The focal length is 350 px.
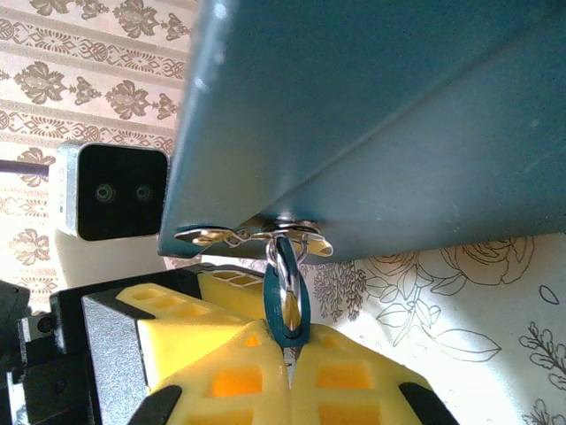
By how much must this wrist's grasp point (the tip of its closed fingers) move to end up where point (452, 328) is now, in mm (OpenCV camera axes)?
(46, -2, 5)

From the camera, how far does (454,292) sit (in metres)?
0.098

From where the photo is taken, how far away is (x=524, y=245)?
81 millimetres

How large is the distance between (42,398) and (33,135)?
0.607 metres

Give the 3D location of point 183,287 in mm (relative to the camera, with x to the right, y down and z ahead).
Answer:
(-48, 35, 163)

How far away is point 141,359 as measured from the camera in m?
0.097

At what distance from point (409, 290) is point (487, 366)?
0.034 meters

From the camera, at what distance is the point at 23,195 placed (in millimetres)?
593

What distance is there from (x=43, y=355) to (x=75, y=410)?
0.024 metres

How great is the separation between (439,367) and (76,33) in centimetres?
71.0

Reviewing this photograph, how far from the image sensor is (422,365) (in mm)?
107

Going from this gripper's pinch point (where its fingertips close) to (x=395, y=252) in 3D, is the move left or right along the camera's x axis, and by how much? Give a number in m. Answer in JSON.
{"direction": "right", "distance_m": 0.036}

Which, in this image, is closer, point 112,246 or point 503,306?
point 503,306

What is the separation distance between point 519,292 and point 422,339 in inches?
1.44

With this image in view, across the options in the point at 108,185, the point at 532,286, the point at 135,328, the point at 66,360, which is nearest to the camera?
the point at 532,286

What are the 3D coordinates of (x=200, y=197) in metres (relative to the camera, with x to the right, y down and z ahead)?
(-0.019, -0.003, 0.076)

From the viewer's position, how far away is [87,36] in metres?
0.582

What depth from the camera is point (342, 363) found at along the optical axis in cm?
7.1

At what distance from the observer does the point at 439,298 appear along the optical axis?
103mm

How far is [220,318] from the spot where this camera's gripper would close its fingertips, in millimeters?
25

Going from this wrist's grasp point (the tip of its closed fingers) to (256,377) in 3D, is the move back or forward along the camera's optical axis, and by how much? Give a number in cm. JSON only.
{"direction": "back", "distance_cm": 2.3}

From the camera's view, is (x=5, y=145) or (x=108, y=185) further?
(x=5, y=145)

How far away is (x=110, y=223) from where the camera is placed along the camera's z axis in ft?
0.495

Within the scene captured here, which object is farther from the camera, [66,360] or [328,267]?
[328,267]

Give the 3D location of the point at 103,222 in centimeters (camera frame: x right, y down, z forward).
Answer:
(-7.9, 0.4, 14.8)

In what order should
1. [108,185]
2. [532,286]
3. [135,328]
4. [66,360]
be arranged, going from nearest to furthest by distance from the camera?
[532,286], [135,328], [66,360], [108,185]

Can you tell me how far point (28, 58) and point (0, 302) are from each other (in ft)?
1.839
